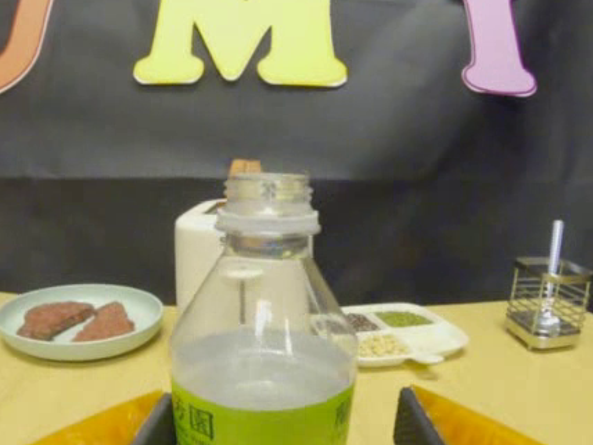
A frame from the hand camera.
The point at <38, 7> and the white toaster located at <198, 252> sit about 661 mm from each other.
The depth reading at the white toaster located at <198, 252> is 362 mm.
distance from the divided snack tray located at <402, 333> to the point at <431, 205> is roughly 311 mm
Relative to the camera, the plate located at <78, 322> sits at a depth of 479 mm.
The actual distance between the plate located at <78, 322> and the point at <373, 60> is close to 632 mm.
